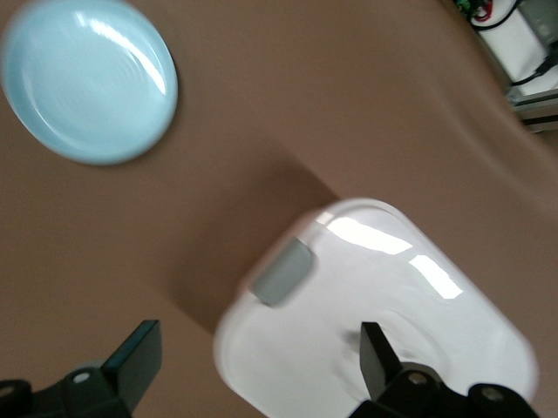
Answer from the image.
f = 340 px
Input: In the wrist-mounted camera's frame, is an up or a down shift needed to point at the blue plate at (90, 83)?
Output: Up.
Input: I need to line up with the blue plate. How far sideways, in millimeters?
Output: Left 217 mm.
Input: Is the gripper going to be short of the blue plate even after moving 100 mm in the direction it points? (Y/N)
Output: Y.
